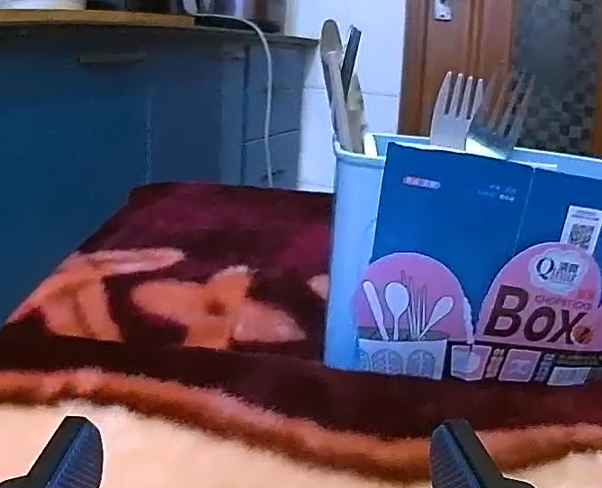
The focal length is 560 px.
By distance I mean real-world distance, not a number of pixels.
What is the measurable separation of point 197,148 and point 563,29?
40.28 inches

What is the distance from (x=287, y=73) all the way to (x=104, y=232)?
3.809 ft

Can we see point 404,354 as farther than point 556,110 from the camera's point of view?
No

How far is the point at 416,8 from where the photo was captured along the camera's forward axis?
4.678 ft

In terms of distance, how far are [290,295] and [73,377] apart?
147 mm

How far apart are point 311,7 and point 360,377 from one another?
150.5 centimetres

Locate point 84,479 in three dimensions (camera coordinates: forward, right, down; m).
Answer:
(0.098, -0.043, 0.047)

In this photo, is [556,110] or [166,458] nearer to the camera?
[166,458]

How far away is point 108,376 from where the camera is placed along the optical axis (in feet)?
0.803

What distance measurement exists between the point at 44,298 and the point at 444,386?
0.246 m

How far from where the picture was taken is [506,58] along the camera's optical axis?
138.7 cm

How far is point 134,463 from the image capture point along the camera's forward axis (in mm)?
193

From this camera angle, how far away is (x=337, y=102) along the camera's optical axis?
0.846 feet

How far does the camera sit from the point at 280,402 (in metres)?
0.237

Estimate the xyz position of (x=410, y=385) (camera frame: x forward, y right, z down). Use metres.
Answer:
(0.251, 0.052, 0.066)

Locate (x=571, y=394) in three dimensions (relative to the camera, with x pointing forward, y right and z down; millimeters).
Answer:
(253, 139, 75)

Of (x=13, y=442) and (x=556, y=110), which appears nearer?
(x=13, y=442)

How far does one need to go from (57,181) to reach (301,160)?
1.021m

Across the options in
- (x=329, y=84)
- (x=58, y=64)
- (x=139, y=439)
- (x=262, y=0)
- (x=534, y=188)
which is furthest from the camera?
(x=262, y=0)

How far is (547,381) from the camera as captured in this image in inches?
10.36

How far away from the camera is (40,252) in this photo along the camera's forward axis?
747mm

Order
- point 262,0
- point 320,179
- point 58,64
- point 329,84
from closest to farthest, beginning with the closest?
point 329,84 → point 58,64 → point 262,0 → point 320,179

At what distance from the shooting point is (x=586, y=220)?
232 millimetres
